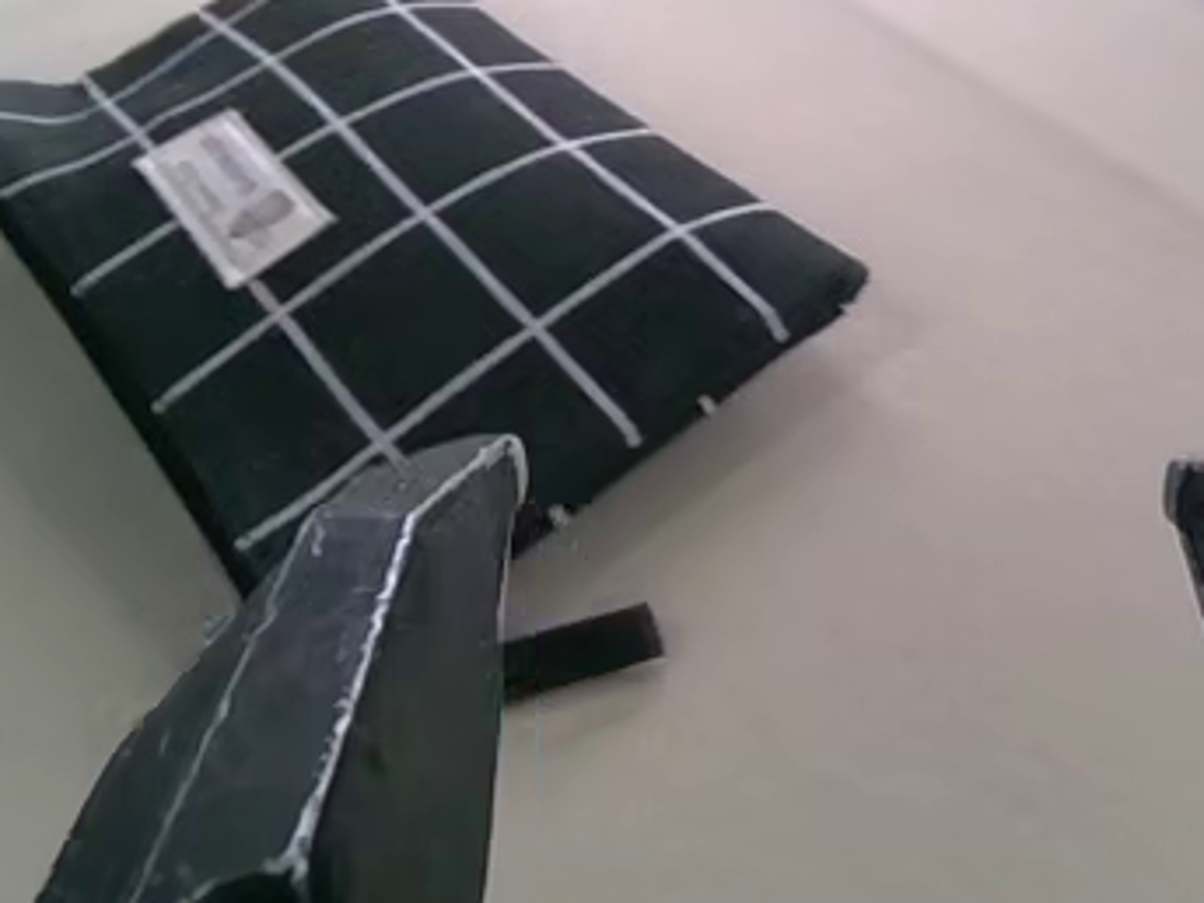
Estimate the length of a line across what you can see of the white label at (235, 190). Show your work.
Physical size ~ 2.4 cm
Edge pixels: (183, 230), (278, 158)
Apparent size = sqrt((278 - 183)**2 + (230 - 158)**2) = 119 px
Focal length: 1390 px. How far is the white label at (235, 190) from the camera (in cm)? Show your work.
Distance from the camera = focal length * physical size / apparent size = 1390 * 2.4 / 119 = 28.0 cm
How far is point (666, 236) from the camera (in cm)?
25.8
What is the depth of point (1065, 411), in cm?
24.2
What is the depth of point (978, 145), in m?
0.293
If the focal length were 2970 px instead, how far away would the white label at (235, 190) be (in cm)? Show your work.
Distance from the camera = focal length * physical size / apparent size = 2970 * 2.4 / 119 = 59.9 cm
